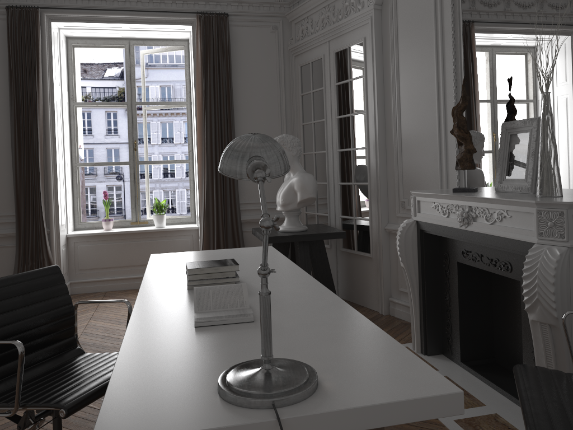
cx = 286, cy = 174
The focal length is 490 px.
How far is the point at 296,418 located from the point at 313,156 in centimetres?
435

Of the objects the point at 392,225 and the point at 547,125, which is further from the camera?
the point at 392,225

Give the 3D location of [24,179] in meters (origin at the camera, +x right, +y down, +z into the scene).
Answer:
(-2.73, 0.05, 5.15)

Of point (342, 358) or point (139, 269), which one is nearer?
point (342, 358)

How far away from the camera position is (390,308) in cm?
440

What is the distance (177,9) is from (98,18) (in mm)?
858

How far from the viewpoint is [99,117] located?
28.6ft

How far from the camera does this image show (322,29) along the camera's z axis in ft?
16.9

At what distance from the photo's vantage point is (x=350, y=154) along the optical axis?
482 centimetres

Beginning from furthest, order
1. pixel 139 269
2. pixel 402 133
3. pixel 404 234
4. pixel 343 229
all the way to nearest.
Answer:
pixel 139 269 → pixel 343 229 → pixel 402 133 → pixel 404 234

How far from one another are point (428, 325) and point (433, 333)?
2.9 inches

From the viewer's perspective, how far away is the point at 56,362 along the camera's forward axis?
2172mm

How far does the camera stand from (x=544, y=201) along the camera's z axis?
88.6 inches

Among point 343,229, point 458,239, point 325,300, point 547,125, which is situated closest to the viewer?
point 325,300

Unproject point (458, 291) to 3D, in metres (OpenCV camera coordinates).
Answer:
(1.12, 0.76, 3.22)

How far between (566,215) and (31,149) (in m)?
4.92

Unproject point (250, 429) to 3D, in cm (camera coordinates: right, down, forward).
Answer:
(-8, 59, 114)

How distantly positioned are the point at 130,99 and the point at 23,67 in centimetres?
126

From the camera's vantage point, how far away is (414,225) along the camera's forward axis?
347 centimetres

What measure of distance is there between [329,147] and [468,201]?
2.41 m

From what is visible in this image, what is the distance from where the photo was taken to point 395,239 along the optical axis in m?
4.37

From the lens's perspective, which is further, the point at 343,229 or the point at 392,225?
the point at 343,229

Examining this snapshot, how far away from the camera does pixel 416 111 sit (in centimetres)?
408
